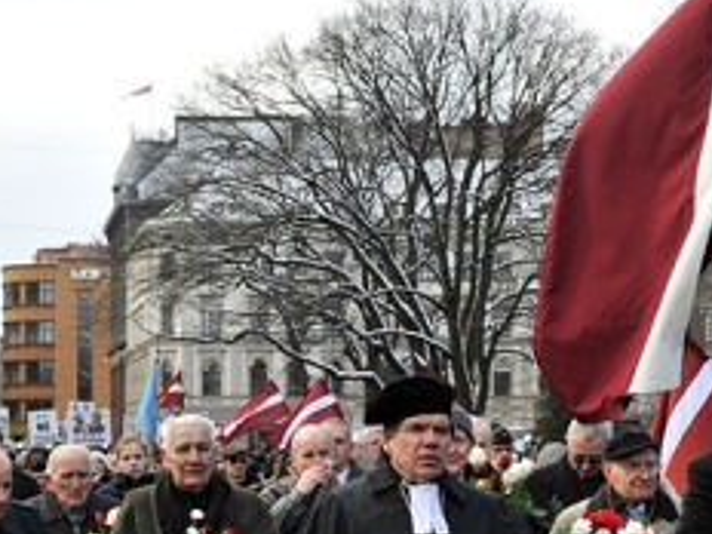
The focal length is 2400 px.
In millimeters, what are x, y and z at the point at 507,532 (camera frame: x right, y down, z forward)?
(484, 844, 7662)

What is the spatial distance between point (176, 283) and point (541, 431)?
1411 centimetres

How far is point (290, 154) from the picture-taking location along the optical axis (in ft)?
188

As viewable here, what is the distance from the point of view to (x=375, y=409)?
7638mm

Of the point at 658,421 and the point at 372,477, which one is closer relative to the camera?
the point at 372,477

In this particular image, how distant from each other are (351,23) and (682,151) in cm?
5090

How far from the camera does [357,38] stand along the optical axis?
57.1 meters

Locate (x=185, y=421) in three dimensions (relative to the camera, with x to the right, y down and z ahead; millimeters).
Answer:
(-712, 648, 10116)

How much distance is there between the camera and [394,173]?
60.3 m

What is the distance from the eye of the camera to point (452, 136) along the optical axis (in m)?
57.9

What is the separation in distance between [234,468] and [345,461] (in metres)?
4.21

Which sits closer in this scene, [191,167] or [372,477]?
[372,477]

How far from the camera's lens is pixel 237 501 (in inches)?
397

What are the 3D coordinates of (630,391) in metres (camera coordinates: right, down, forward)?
(0.73, 0.33, 6.41)

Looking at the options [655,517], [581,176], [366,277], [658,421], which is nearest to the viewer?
[581,176]

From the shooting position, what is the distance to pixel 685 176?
6.71 m

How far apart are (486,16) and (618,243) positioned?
50808 millimetres

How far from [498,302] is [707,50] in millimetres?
52835

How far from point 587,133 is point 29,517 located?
3.48 metres

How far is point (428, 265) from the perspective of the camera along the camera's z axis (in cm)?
5910

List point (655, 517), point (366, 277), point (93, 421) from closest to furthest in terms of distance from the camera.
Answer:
point (655, 517)
point (93, 421)
point (366, 277)

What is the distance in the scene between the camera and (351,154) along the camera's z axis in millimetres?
57348

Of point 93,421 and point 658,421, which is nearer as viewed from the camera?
point 658,421
